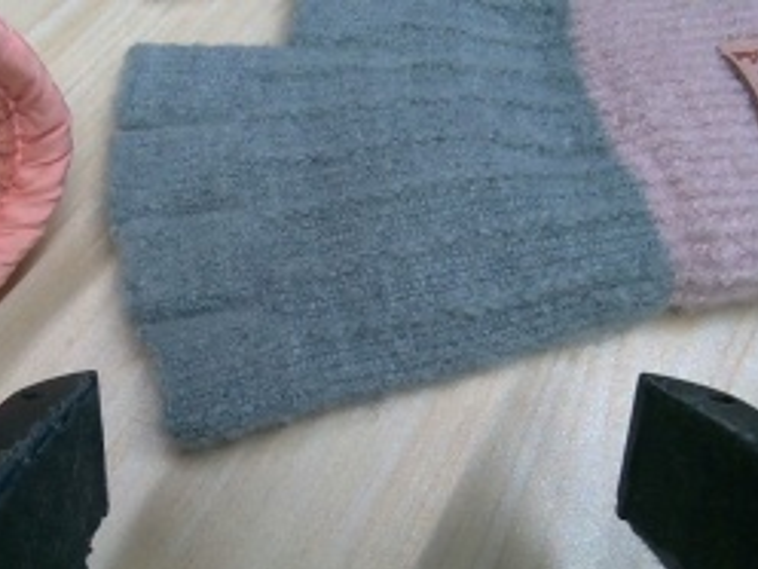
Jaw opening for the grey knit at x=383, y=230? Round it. 11 centimeters.
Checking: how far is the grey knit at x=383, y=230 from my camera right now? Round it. 13 centimeters.
